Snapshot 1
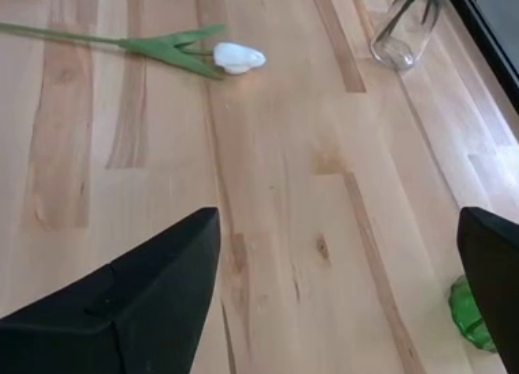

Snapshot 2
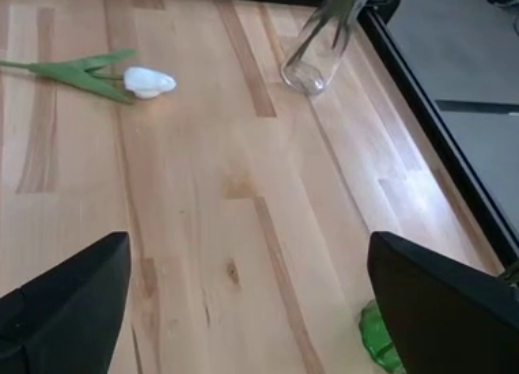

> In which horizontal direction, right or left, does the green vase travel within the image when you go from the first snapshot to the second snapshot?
Left.
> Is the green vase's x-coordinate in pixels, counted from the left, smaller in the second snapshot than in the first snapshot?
Yes.
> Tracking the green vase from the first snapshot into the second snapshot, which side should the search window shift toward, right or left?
Left.
